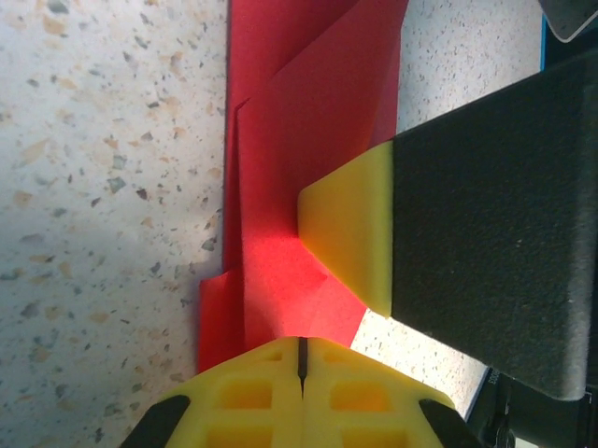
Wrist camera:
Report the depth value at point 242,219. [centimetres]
9.5 centimetres

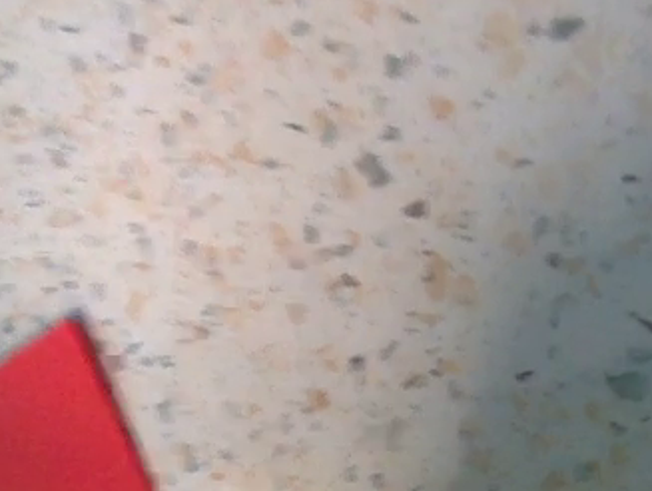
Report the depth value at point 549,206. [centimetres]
8.7 centimetres

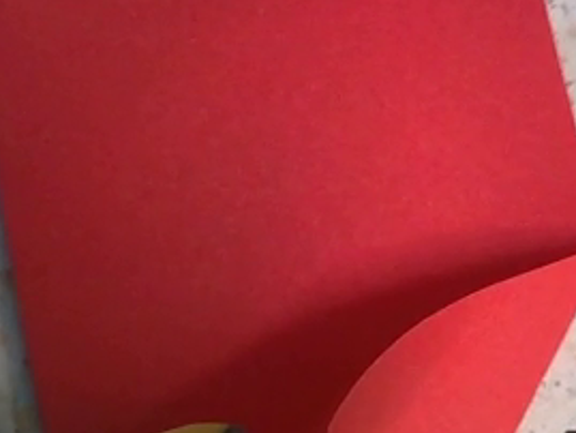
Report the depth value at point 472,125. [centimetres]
13.7 centimetres

